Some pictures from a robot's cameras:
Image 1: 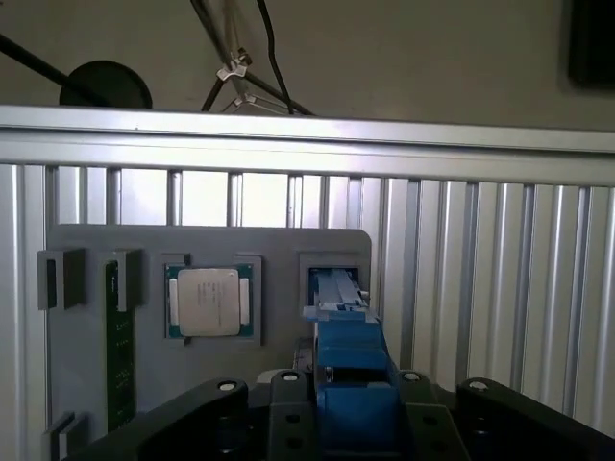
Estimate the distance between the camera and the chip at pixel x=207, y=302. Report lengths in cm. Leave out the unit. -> 22.8
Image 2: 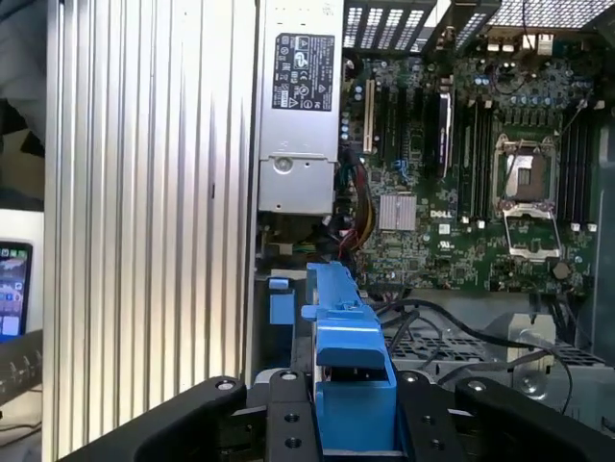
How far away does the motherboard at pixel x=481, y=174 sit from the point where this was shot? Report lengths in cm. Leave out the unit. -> 45.7
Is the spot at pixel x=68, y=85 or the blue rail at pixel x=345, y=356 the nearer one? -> blue rail at pixel x=345, y=356
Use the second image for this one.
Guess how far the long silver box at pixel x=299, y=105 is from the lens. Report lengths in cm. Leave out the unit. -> 31.7
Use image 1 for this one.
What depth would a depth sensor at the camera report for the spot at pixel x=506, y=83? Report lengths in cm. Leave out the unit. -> 109.3
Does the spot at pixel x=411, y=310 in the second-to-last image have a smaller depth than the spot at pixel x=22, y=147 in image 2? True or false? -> true
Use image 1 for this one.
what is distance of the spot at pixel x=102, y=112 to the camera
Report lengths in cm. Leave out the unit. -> 24.1
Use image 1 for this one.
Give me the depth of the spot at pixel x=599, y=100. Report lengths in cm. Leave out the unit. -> 110.9
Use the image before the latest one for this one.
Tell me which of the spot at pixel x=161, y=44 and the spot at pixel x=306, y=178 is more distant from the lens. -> spot at pixel x=161, y=44
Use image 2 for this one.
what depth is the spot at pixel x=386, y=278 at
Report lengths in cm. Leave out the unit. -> 46.7
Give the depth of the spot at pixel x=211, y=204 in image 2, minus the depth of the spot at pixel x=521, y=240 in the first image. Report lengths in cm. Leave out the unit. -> 22.9
